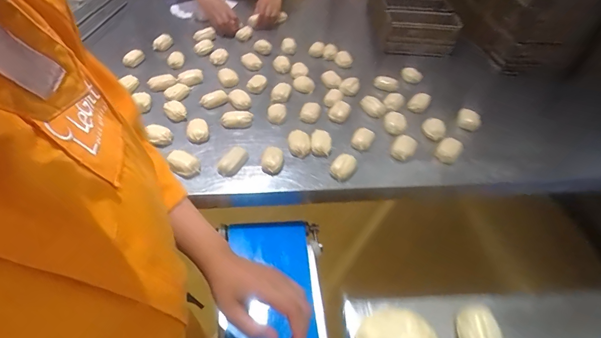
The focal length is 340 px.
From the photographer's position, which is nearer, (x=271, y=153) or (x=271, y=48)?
(x=271, y=153)

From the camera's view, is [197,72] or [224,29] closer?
[197,72]

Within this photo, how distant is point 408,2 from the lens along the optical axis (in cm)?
128.2

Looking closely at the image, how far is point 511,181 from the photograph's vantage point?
691 millimetres

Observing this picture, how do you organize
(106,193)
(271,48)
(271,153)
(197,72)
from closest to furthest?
(106,193)
(271,153)
(197,72)
(271,48)

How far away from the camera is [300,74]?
0.963 metres

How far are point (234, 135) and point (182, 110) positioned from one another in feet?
0.453

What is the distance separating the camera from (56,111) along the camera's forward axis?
0.596 ft

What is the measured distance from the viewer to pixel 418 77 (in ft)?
3.164

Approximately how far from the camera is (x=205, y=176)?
668 millimetres

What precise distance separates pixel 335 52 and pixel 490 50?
551mm

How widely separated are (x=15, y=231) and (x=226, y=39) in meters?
1.060

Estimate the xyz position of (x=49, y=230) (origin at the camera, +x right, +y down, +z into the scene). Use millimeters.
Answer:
(-135, 33, 180)

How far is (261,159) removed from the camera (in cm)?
70.7

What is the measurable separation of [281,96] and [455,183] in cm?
45.5

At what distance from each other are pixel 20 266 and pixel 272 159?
534mm

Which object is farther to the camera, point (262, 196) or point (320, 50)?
point (320, 50)

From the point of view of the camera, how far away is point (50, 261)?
0.177 meters

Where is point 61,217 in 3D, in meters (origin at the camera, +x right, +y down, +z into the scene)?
(-0.133, 0.027, 0.186)

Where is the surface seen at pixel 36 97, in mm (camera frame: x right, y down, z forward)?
(-137, -37, 174)

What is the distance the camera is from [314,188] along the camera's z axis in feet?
2.107

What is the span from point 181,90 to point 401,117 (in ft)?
1.837

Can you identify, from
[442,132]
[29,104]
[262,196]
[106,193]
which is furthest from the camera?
[442,132]
